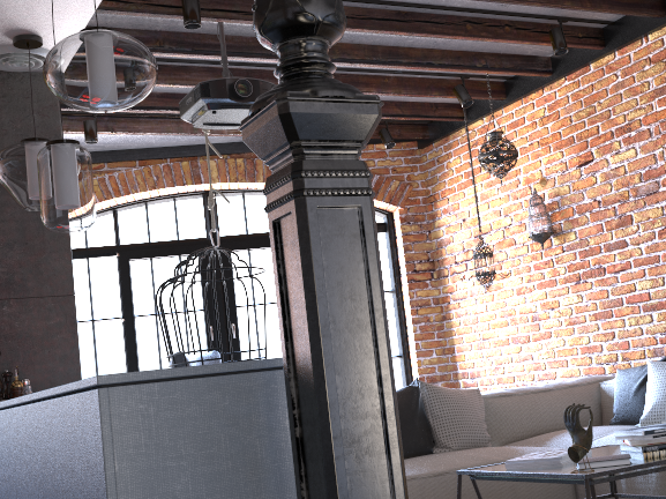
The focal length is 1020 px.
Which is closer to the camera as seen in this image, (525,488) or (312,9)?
(312,9)

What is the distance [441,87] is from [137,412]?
17.0 feet

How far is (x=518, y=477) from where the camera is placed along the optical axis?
3586 mm

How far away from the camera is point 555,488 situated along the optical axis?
471cm

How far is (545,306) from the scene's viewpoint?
22.2ft

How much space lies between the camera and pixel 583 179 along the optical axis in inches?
251

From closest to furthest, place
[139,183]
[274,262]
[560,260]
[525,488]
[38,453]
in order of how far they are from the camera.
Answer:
1. [274,262]
2. [38,453]
3. [525,488]
4. [560,260]
5. [139,183]

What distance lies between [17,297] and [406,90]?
300 cm

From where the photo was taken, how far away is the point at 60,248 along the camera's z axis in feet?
15.8

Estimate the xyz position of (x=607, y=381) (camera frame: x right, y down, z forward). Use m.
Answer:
(1.58, 0.76, 5.81)

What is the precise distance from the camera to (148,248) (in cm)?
798

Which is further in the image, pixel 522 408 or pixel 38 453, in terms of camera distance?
pixel 522 408

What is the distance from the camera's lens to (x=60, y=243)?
4837 mm

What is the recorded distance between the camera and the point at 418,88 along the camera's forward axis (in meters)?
6.70

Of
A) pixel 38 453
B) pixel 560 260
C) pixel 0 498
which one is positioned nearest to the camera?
pixel 38 453

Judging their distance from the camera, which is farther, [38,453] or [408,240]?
[408,240]

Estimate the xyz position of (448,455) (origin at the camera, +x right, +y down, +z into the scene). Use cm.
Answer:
(55, 97, 480)

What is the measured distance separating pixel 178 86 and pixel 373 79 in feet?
4.24

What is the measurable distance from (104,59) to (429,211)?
506cm

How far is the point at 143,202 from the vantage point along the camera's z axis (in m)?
7.99

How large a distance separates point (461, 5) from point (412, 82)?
4.01 ft

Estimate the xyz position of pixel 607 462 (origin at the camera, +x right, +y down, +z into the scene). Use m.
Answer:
(0.92, 0.71, 3.38)

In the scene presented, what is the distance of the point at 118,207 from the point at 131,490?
20.6 feet
